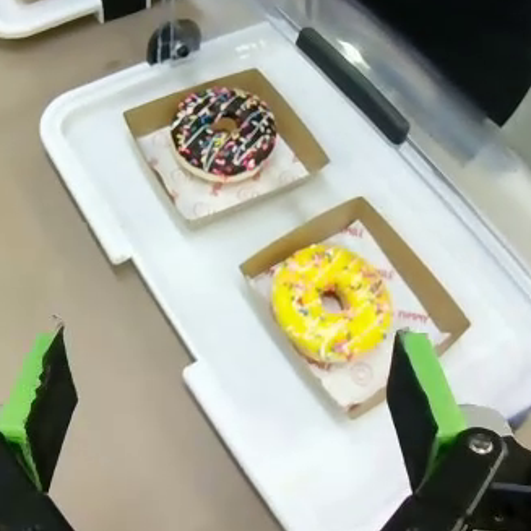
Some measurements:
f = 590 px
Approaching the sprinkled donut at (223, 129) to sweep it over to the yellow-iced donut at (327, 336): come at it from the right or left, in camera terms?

left

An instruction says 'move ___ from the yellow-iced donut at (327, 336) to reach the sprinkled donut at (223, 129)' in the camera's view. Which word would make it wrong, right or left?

right

